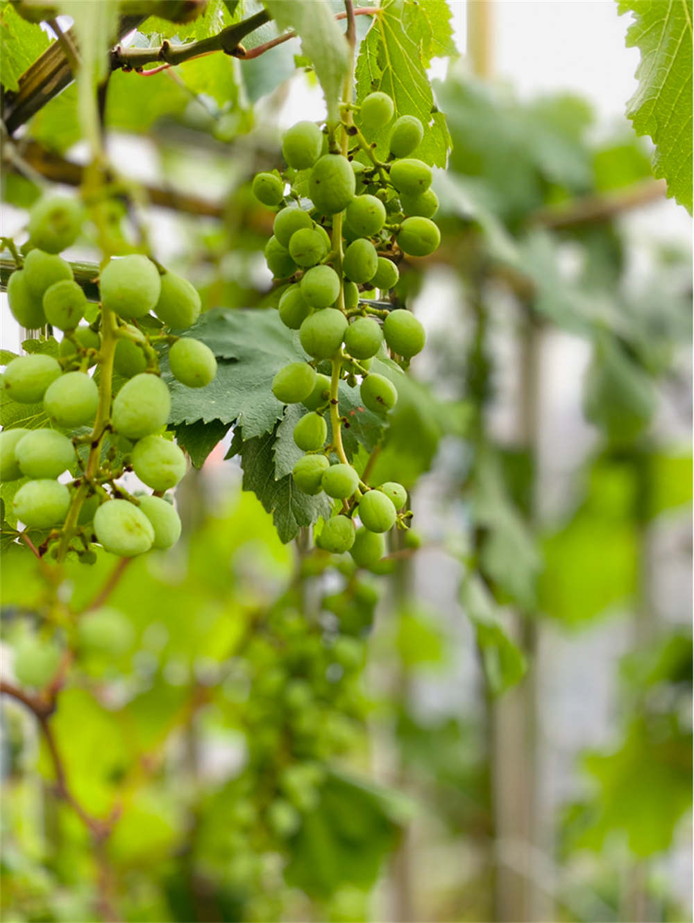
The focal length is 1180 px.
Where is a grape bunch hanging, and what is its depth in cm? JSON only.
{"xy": [339, 295], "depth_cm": 36.4}
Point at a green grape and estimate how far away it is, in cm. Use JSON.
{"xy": [141, 407], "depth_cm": 32.5}
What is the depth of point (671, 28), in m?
0.415
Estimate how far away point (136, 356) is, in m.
0.341
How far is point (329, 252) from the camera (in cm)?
36.4
